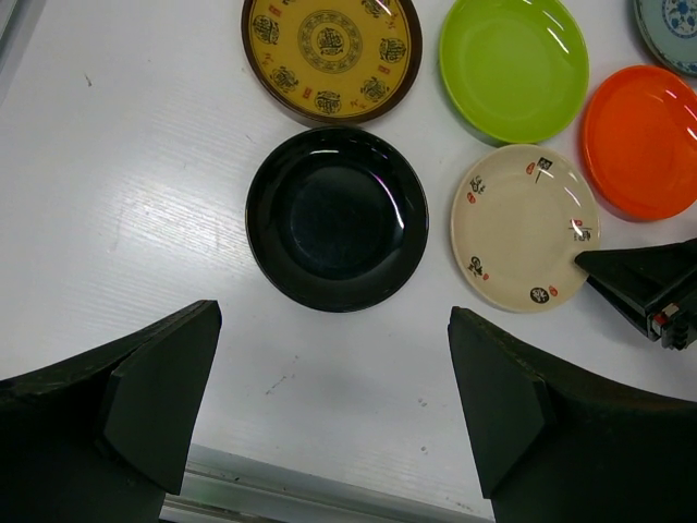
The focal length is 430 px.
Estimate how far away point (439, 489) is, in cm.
37.4
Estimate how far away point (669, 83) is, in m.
0.422
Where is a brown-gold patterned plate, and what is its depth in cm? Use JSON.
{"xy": [338, 60], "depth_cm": 36.0}
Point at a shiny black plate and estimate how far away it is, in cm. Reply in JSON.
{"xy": [338, 213], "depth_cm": 35.6}
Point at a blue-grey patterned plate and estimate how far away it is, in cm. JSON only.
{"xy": [667, 22], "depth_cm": 43.4}
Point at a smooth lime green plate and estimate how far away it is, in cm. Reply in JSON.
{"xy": [514, 55], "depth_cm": 39.6}
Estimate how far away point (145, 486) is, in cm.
9.8
